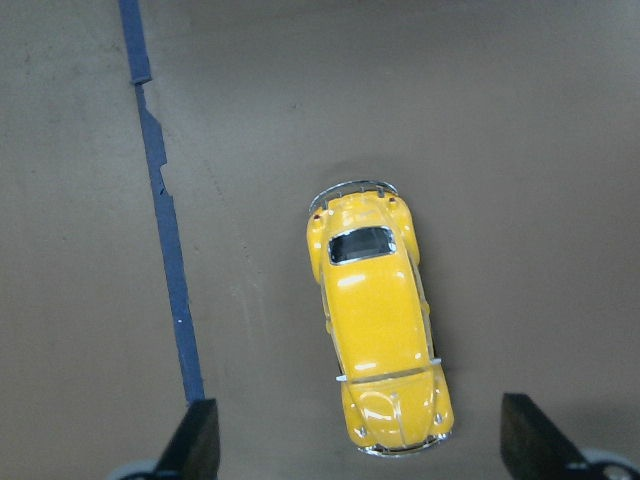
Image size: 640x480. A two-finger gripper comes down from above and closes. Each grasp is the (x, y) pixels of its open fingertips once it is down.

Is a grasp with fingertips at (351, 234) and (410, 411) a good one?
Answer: No

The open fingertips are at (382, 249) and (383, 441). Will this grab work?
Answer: No

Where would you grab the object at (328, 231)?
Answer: [[308, 331], [449, 303]]

